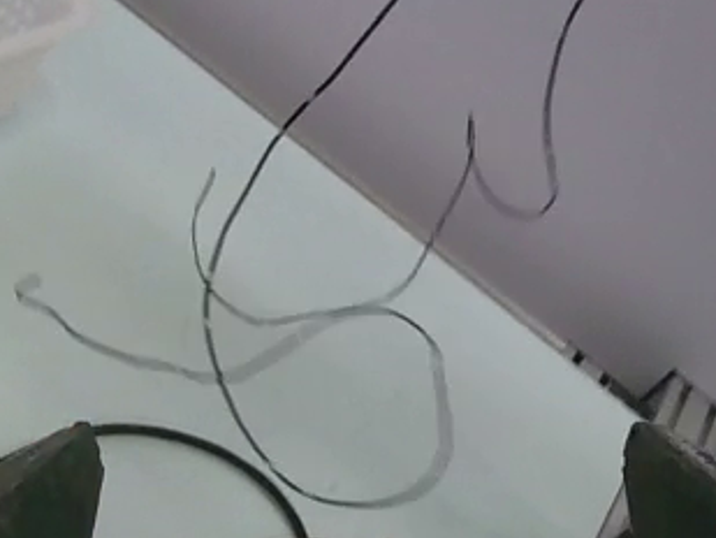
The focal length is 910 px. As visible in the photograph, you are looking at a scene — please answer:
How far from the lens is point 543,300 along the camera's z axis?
836 millimetres

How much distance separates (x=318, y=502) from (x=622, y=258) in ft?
1.236

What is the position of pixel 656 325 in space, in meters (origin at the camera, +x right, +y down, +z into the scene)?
(0.264, 0.050, 0.792)

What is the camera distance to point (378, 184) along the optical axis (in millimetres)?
875

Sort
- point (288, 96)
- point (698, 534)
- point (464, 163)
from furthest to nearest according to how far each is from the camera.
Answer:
point (288, 96) → point (464, 163) → point (698, 534)

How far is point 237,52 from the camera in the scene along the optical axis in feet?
2.932

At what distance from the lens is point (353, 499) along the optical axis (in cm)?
56.0

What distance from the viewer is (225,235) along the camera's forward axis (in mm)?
681

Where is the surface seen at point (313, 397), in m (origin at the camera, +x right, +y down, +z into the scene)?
(-0.030, 0.087, 0.607)

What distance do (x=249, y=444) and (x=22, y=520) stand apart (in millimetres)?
448

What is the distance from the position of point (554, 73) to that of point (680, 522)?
666 mm

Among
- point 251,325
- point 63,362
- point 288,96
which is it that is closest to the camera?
point 63,362

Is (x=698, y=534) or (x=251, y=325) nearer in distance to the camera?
(x=698, y=534)

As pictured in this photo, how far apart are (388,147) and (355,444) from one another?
1.142 feet

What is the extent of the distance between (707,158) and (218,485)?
1.495 ft

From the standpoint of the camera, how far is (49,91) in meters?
0.708

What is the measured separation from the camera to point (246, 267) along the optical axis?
26.25 inches

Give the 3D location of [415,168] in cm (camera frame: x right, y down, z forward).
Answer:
(5.4, -9.2, 84.7)

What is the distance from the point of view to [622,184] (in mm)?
756

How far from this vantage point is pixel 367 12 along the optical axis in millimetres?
809

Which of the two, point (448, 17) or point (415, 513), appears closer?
point (415, 513)

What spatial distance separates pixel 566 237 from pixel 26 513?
723 mm

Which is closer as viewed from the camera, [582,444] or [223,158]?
[582,444]
